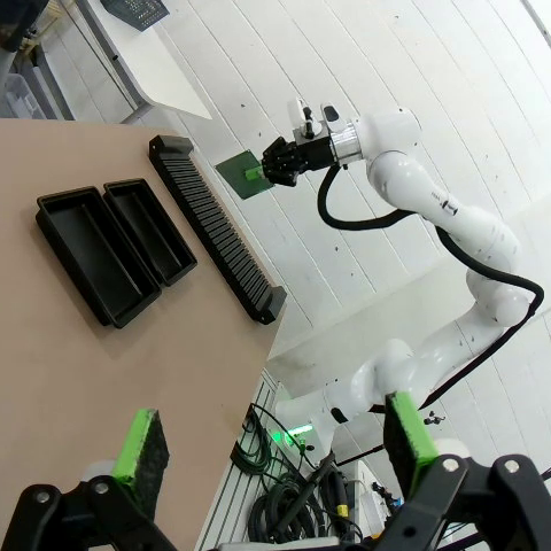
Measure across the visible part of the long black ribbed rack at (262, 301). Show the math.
Actual span ≈ 47.5 cm
Opposite edges: (160, 135), (276, 318)
Span in the image = √((276 - 160)² + (318 - 135)²) = 217 px
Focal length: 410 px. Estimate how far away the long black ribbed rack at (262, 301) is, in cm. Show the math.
Distance = focal length · actual span / span in the image = 410 · 47.5 / 217 = 89.7 cm
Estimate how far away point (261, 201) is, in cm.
200.8
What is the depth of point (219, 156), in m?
2.006
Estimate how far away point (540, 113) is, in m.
1.655
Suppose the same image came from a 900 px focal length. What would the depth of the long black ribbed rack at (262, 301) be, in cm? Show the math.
Distance = focal length · actual span / span in the image = 900 · 47.5 / 217 = 197.0 cm
